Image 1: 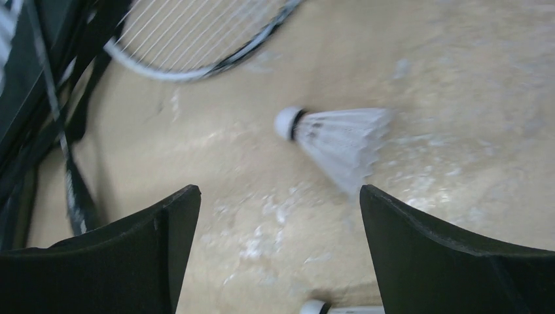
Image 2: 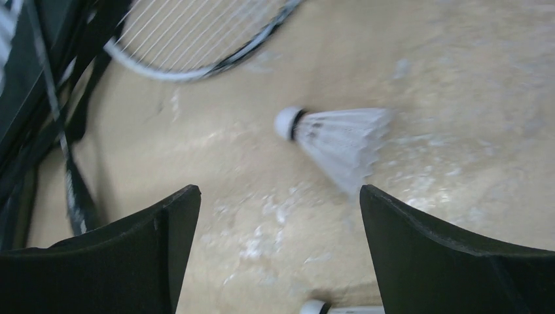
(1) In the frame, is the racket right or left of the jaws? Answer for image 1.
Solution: left
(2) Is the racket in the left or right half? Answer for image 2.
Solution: left
